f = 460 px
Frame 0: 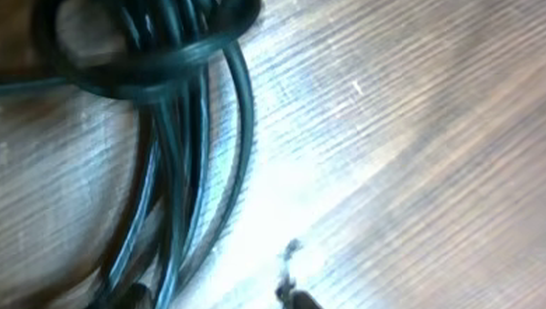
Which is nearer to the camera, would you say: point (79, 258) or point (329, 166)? point (79, 258)
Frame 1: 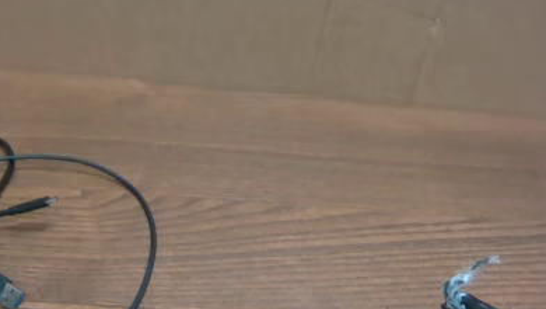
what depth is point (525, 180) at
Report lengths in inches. 20.7
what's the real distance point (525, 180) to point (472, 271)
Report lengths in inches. 7.8
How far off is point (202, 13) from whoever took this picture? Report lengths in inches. 22.1
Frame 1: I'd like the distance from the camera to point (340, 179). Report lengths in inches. 18.3
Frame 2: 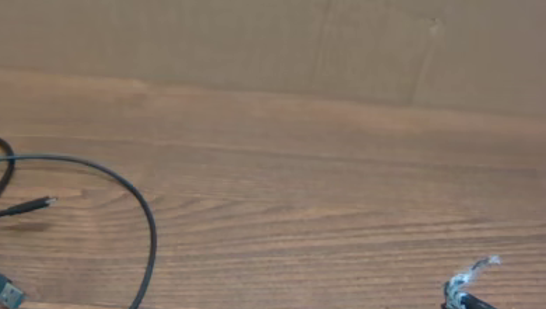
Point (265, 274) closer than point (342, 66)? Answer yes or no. yes
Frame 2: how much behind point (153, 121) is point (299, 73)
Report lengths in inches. 4.6
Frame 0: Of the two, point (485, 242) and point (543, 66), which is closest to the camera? point (543, 66)
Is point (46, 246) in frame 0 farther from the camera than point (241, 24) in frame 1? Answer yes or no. no
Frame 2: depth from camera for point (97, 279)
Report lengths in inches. 11.8
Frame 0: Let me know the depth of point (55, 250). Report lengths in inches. 4.9
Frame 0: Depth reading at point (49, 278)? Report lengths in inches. 5.1
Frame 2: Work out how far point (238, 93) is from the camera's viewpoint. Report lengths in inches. 23.9
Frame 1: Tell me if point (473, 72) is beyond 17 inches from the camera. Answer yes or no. yes
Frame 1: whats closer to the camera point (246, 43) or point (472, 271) point (472, 271)
